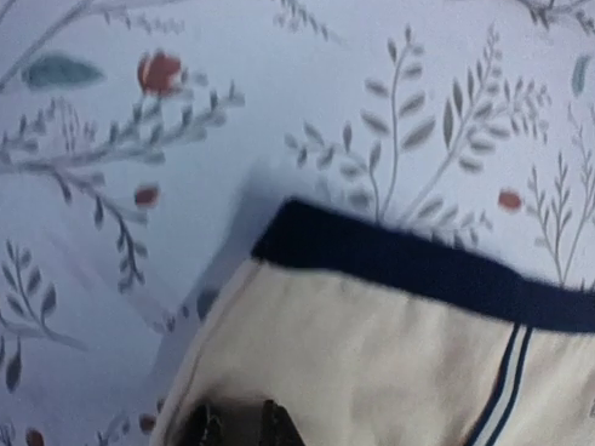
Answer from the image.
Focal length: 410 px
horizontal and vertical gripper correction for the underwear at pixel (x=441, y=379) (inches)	right by 2.1, then up by 0.2
